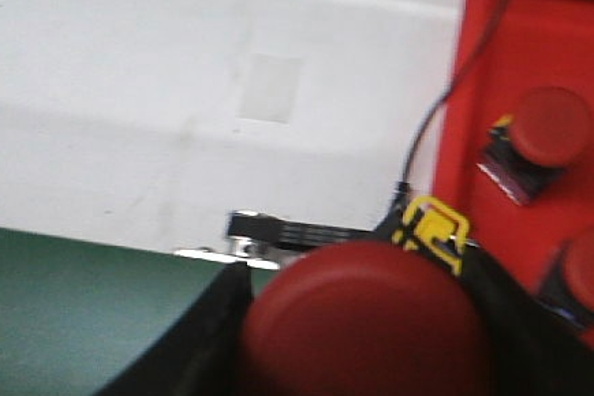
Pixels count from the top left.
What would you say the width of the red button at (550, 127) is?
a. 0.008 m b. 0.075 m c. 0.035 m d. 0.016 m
c
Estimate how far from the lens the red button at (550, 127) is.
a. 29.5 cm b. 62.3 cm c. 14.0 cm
a
